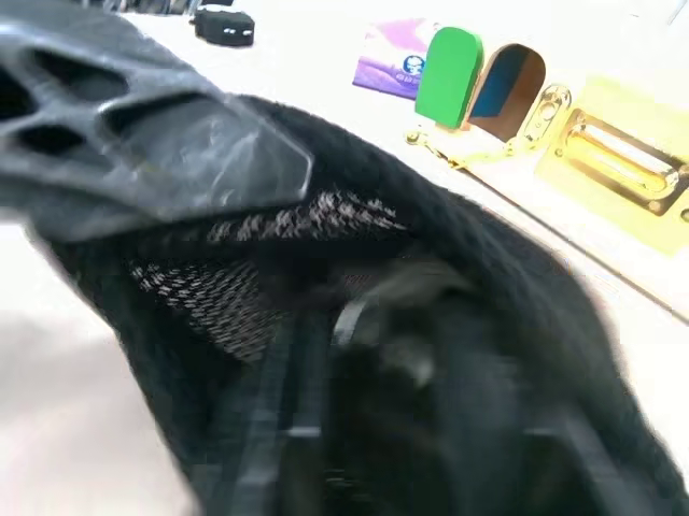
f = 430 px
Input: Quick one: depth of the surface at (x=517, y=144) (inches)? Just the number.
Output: 11.8
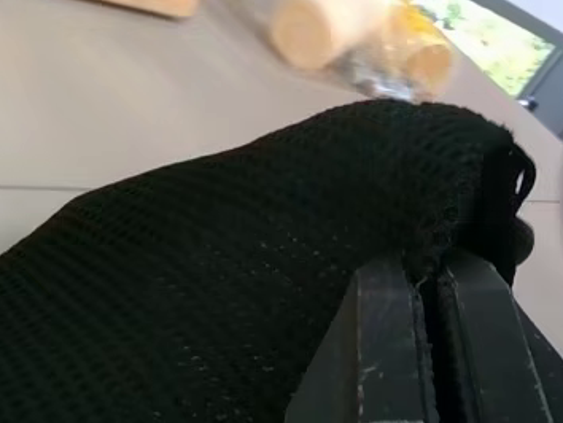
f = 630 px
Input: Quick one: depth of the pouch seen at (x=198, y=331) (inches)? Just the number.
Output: 4.6
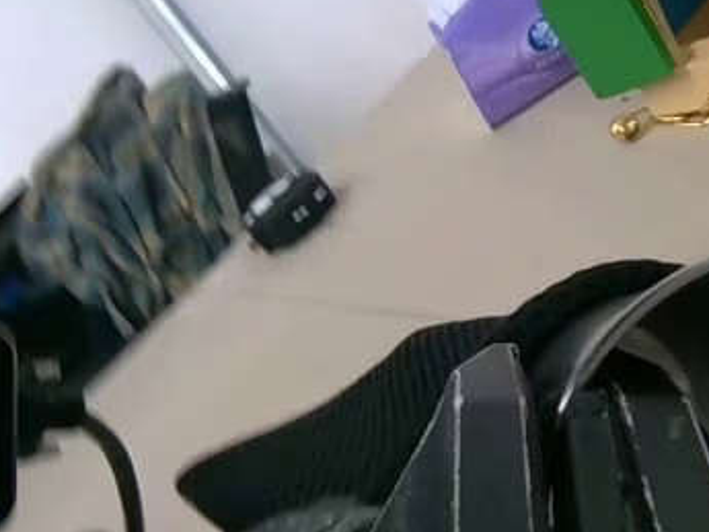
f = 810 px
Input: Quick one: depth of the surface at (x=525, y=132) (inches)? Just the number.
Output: 19.2
